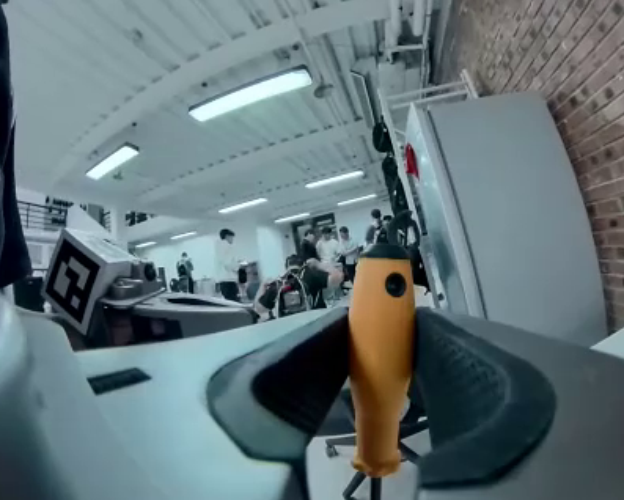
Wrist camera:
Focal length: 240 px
In this picture, how far from the camera is point (439, 260)?
Answer:
Around 96.2 cm.
In this picture, how far from the camera is point (480, 246)?
Answer:
The camera is 63.7 cm from point (480, 246).
need distance point (480, 246) to point (211, 228)
Answer:
Roughly 491.6 cm.
Give me the direct distance from point (398, 205) to point (352, 337).
Answer:
129.7 cm
is the camera less than 200 cm away from point (329, 209)
(Y/N)
Answer:
N
Estimate the distance between the camera and point (211, 228).
Answer:
The camera is 483.5 cm from point (211, 228).
Can you tell how much farther the camera is from point (398, 205) than from point (510, 263)?
Answer:
Around 67.3 cm, I think.
